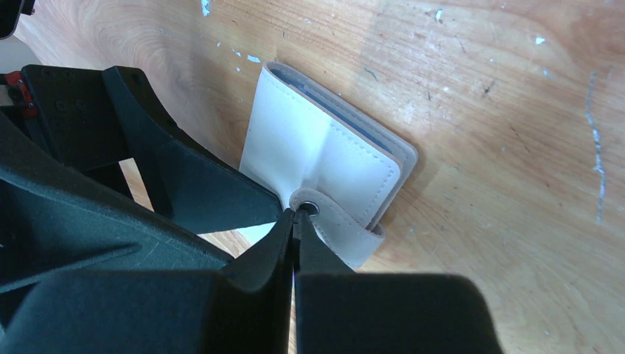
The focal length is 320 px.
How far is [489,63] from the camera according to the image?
96mm

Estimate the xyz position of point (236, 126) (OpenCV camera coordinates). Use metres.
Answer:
(-0.042, -0.028, 0.182)

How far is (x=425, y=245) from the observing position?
133mm

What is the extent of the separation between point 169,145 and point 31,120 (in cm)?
5.8

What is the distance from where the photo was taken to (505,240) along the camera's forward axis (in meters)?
0.112

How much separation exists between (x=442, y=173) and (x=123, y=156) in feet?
0.529

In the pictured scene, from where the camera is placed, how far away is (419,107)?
11.4 cm

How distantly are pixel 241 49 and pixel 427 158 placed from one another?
105 millimetres

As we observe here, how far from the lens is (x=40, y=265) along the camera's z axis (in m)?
0.117

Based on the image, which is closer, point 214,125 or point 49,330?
point 49,330

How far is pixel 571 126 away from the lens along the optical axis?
0.089 m

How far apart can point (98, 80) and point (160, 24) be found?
53 mm

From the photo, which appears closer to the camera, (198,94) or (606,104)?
(606,104)

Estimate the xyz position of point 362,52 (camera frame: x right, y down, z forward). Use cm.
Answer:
(2.0, -4.7, 12.0)

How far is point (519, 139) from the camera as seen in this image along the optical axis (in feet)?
0.323

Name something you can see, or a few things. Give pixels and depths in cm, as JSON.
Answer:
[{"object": "card holder", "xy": [295, 140], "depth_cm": 13.9}]

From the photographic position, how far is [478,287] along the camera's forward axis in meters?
0.125

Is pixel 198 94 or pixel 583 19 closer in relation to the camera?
pixel 583 19
